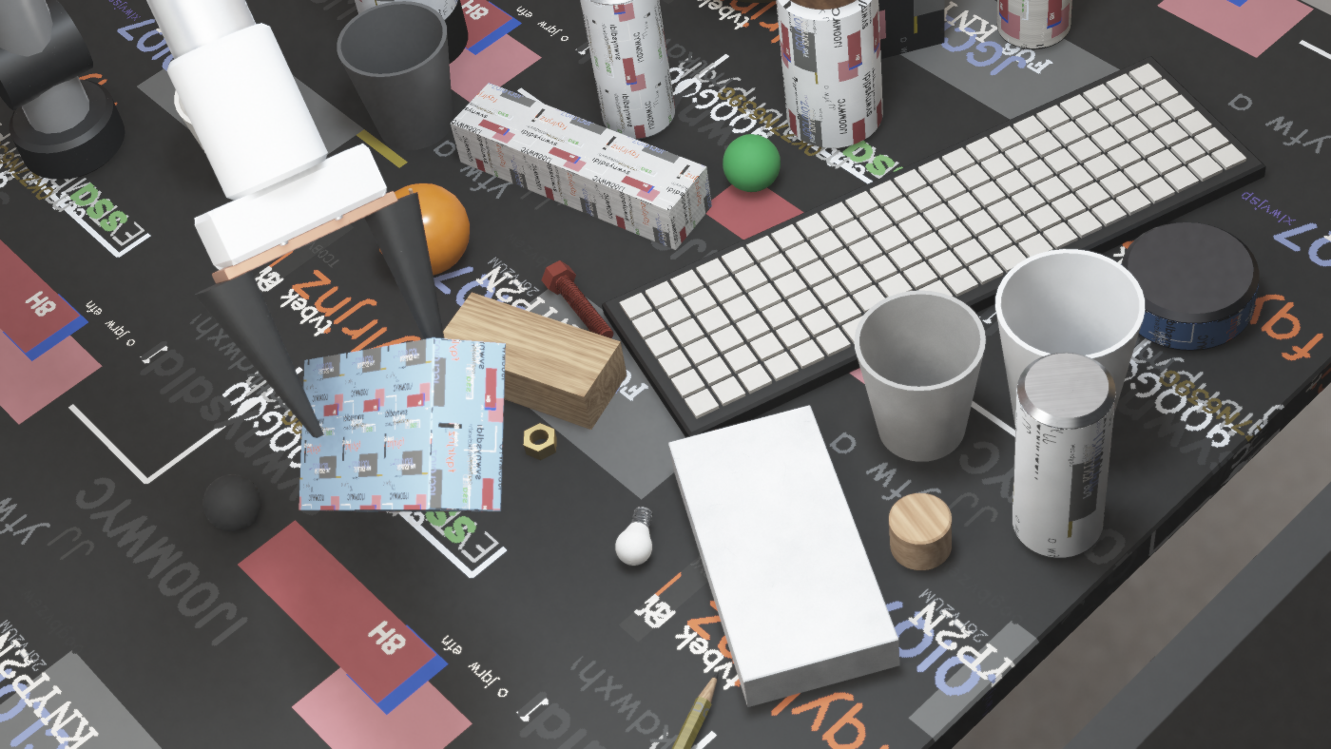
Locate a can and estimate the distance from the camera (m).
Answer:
[1193,284], 1.265 m

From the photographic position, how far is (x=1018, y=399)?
1.11 meters

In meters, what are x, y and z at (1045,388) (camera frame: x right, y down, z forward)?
(0.207, 0.008, 1.103)

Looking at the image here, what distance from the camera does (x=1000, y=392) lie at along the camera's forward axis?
1.27 meters

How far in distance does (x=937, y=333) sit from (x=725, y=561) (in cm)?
19.6

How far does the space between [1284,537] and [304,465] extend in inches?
21.85

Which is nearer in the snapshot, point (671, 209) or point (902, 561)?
point (902, 561)

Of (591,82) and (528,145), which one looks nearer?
(528,145)

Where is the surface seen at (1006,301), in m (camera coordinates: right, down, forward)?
(0.201, -0.043, 1.195)

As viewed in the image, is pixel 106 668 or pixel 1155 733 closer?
pixel 1155 733

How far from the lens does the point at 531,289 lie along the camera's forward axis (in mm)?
1373

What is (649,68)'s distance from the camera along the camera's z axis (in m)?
1.40

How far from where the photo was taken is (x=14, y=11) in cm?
137.9

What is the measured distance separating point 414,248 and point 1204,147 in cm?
57.7

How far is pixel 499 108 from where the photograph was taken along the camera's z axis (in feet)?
4.69

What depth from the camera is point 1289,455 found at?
2.12 m

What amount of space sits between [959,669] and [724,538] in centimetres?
15.5

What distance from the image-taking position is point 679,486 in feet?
4.09
